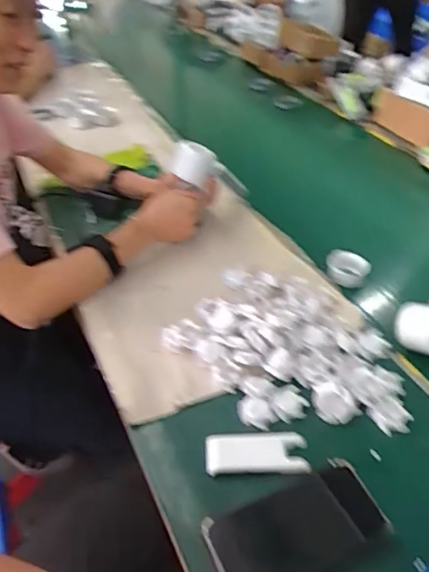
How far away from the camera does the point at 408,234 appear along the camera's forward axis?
1.594 meters

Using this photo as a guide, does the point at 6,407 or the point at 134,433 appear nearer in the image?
the point at 134,433

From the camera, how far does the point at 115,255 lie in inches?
30.01

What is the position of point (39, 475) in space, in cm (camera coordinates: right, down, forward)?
(-43.1, 46.8, 122.0)

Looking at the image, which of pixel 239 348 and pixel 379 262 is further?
pixel 379 262

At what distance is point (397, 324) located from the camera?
2.122ft

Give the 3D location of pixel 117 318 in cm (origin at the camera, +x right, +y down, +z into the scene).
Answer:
(-14.2, 4.9, 73.1)

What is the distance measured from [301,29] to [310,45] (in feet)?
0.272

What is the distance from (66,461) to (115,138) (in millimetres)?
836

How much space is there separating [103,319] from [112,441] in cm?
28.1

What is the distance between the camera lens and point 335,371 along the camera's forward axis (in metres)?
0.599

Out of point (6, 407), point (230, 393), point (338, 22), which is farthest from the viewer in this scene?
point (338, 22)

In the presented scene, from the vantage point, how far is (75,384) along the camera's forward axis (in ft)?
2.783

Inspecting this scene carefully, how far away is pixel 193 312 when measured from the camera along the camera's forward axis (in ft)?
2.339

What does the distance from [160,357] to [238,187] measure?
387 mm

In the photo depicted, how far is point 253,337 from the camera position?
637mm

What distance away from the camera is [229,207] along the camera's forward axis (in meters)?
0.914

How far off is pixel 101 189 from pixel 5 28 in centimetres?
33.4

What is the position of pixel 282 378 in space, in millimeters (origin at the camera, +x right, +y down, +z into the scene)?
(83, 114, 603)

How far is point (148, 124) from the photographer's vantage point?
4.221ft

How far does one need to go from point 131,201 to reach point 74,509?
543 millimetres

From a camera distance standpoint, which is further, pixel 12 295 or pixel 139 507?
pixel 12 295

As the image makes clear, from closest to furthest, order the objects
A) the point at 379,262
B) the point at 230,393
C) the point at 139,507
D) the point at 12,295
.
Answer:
the point at 139,507
the point at 230,393
the point at 12,295
the point at 379,262
